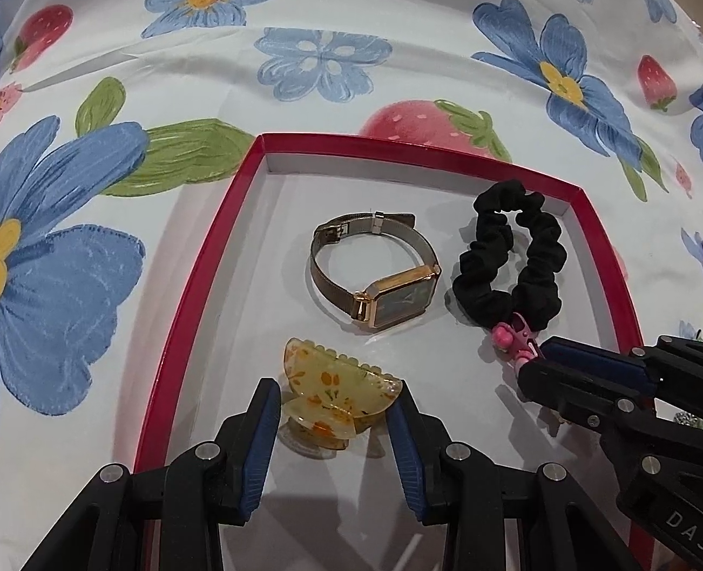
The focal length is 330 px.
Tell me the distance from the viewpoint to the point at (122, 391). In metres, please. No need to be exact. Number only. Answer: 0.11
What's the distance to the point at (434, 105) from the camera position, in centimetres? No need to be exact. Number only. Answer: 23
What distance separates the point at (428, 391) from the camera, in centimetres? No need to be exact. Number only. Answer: 13
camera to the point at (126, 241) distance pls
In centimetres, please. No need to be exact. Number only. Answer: 14
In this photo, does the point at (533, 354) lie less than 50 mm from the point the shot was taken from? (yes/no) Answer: no
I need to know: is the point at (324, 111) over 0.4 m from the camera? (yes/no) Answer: no
